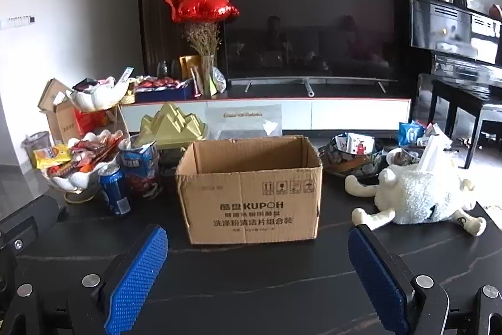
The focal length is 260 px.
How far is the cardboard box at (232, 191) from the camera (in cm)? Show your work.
Real size ≈ 22.7 cm
Opposite edges: (178, 195), (321, 187)
Apparent size = √((321 − 178)² + (195 − 187)²) = 143 px
Depth = focal length × real size / apparent size = 260 × 22.7 / 143 = 41.3 cm
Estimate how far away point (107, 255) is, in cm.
41.4
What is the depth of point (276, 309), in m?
0.327
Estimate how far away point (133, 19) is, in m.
3.169
